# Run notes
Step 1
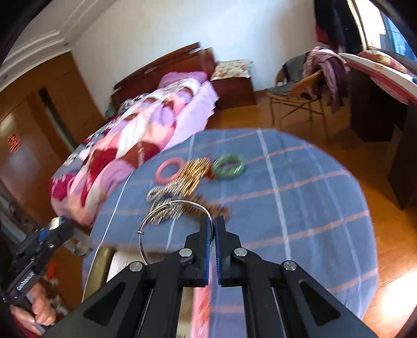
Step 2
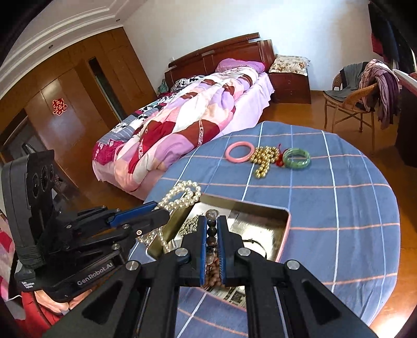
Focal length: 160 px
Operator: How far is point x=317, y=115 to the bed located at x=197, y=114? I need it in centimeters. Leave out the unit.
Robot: 139.8
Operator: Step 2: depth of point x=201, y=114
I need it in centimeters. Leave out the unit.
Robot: 91.8
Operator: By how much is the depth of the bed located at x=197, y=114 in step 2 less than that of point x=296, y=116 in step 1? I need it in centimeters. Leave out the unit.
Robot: 50.3
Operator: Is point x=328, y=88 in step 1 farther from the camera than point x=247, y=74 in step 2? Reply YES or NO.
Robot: NO.
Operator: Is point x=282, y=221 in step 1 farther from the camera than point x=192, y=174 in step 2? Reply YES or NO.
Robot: NO.
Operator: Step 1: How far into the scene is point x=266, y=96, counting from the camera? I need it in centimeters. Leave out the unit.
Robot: 201.7
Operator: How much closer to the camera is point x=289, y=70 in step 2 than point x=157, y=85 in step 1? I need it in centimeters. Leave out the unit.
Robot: 62.8
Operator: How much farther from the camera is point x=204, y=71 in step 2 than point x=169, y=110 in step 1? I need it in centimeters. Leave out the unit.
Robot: 116.3
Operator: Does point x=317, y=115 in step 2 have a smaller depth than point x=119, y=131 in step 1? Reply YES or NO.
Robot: NO.
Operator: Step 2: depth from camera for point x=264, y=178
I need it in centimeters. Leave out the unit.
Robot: 32.7
